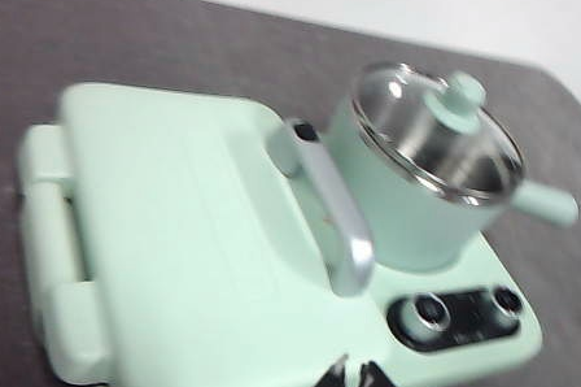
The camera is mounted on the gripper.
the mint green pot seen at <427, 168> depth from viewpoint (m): 0.45
